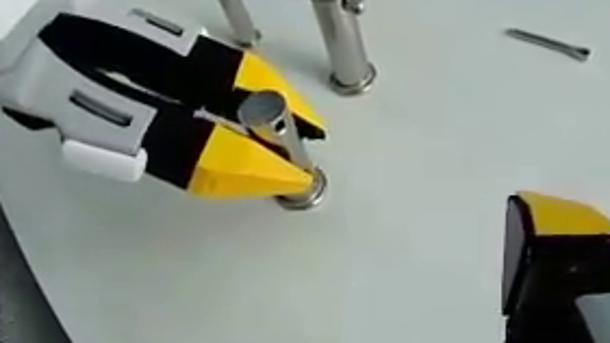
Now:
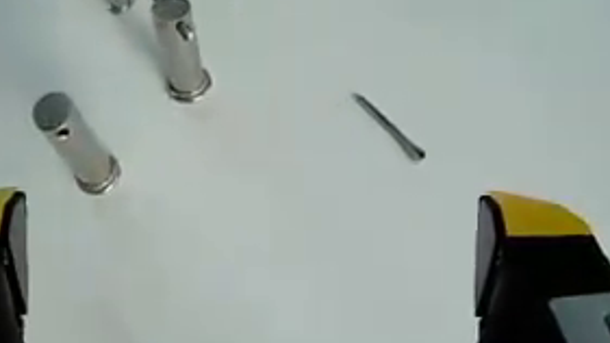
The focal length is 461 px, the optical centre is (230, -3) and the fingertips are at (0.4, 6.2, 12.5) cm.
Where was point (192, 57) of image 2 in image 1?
[357, 37]
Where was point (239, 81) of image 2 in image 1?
[398, 59]
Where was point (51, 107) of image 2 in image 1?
[261, 102]
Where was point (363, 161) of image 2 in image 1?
[540, 77]
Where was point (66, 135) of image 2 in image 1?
[283, 129]
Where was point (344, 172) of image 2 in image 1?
[531, 92]
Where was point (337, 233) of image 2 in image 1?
[553, 143]
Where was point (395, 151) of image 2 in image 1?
[563, 59]
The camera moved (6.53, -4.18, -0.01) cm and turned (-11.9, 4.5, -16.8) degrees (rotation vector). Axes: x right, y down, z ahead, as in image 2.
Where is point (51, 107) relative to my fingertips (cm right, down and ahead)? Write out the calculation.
Same point in image 1: (261, 102)
Lens distortion: too large to triangulate
Depth: about 17.9 cm
Right of the camera: about -7.5 cm
Down from the camera: about 4.6 cm
Offset = (right, down, depth) - fingertips = (-7.5, 4.6, 17.9) - (0.4, 6.2, 12.5) = (-7.9, -1.6, 5.4) cm
Between the fingers? no
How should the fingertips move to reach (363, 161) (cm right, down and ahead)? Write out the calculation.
Same point in image 1: (540, 77)
Lens distortion: too large to triangulate
Depth: about 21.9 cm
Right of the camera: about 6.8 cm
Down from the camera: about 8.4 cm
Offset = (right, down, depth) - fingertips = (6.8, 8.4, 21.9) - (0.4, 6.2, 12.5) = (6.4, 2.2, 9.4) cm
Between the fingers? no
